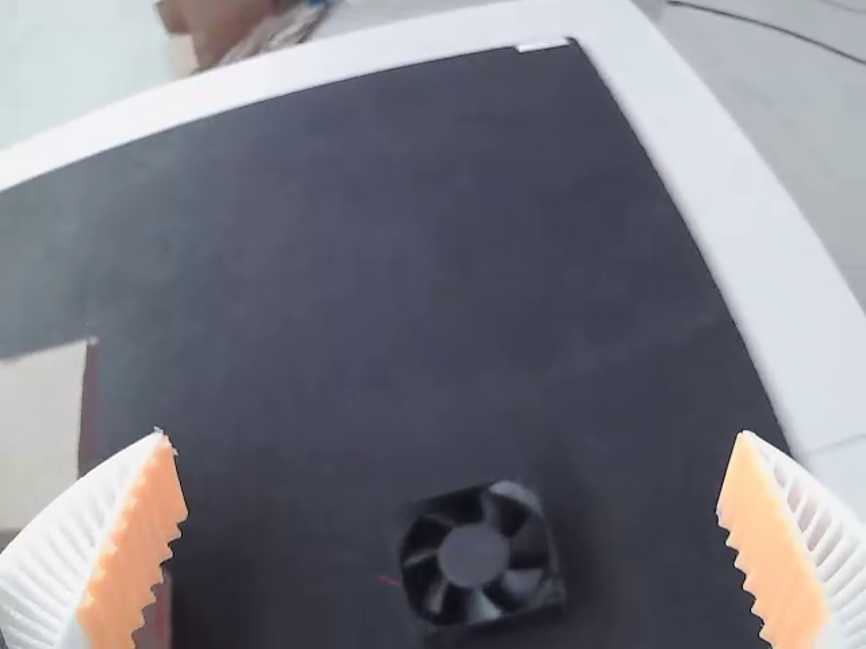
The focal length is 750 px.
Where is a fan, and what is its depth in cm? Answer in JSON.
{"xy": [476, 550], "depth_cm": 43.0}
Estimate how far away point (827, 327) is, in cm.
54.7
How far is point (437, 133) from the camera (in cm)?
77.1
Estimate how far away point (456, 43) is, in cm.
92.2
